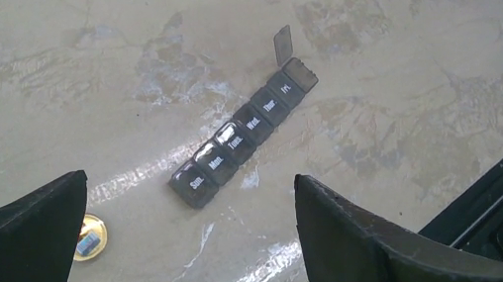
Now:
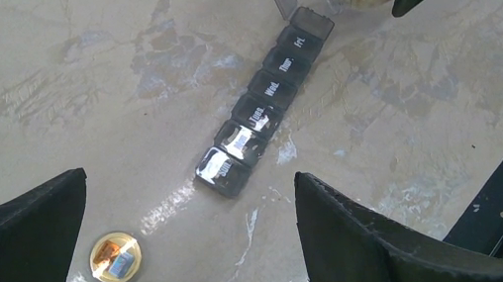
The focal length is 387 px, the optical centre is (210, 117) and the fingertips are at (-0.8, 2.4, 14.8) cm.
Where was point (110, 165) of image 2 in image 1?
[96, 153]
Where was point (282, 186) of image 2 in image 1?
[240, 208]
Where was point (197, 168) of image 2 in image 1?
[172, 175]
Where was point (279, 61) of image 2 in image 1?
[265, 101]
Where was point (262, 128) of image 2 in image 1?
[236, 154]
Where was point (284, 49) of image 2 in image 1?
[271, 91]
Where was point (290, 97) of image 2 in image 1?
[266, 134]
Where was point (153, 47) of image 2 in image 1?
[159, 56]
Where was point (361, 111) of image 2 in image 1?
[320, 160]
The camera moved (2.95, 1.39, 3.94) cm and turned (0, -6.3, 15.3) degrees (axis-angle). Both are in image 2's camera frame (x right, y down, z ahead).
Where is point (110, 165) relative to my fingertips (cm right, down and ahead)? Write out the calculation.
Same point in image 1: (96, 153)
Lens distortion: small
Without the rotation = (96, 153) rotated by (0, 6.3, -15.3) degrees = (154, 175)
Disparity in x = 154 − 110 = 44 px
Pixels from centre = 154 − 210 = -56 px
Depth = (focal length × move right − pixels from centre × move ahead) ÷ disparity = (387 × 2.95 − (-56) × 3.94) ÷ 44 = (1141.65 − (-220.64)) ÷ 44 = 1362.29 ÷ 44 = 31.0 cm
Right of the camera = (x − centre x) × depth ÷ focal length = (110 − 210) × 31.0 ÷ 387 = -8.0 cm
Down from the camera = (y − centre y) × depth ÷ focal length = (165 − 117) × 31.0 ÷ 387 = 3.8 cm
From the fingertips = (right, down, depth) − fingertips = (-8.0, 3.8, 31.0) − (-0.8, 2.4, 14.8) = (-7.2, 1.4, 16.2) cm
Between the fingers? no
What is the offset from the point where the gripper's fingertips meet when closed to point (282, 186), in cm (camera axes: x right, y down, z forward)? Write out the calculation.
Same point in image 1: (240, 208)
Lens distortion: small
Without the rotation = (240, 208) rotated by (0, 6.3, -15.3) degrees = (306, 193)
Disparity in x = 306 − 282 = 24 px
Pixels from centre = 306 − 210 = 96 px
Depth = (focal length × move right − pixels from centre × move ahead) ÷ disparity = (387 × 2.95 − 96 × 3.94) ÷ 24 = (1141.65 − 378.24) ÷ 24 = 763.41 ÷ 24 = 31.8 cm
Right of the camera = (x − centre x) × depth ÷ focal length = (282 − 210) × 31.8 ÷ 387 = 5.9 cm
Down from the camera = (y − centre y) × depth ÷ focal length = (186 − 117) × 31.8 ÷ 387 = 5.7 cm
From the fingertips = (right, down, depth) − fingertips = (5.9, 5.7, 31.8) − (-0.8, 2.4, 14.8) = (6.7, 3.3, 17.0) cm
Between the fingers? no
